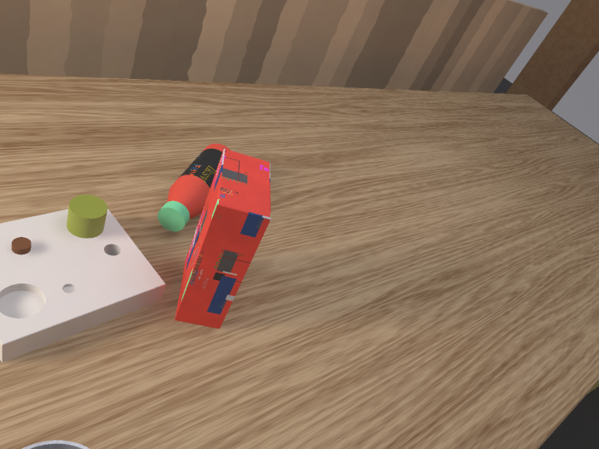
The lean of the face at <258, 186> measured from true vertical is 90 degrees.
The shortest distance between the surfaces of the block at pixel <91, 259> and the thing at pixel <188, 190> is 4 cm.
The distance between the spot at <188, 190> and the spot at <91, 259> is 13 cm.
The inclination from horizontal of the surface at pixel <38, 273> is 0 degrees.
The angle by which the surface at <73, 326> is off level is 90 degrees.
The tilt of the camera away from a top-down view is 54 degrees.
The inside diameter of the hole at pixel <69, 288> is 1 cm.
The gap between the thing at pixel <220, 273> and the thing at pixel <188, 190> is 3 cm.
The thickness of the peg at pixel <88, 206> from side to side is 3 cm.
